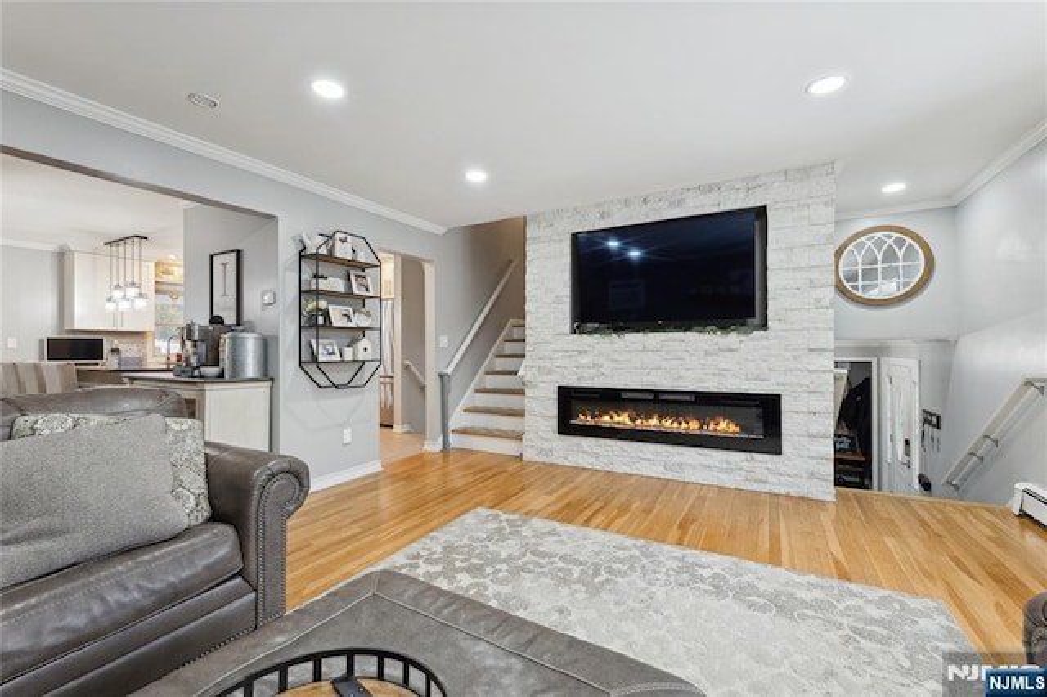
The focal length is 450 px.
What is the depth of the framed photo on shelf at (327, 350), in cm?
364.6
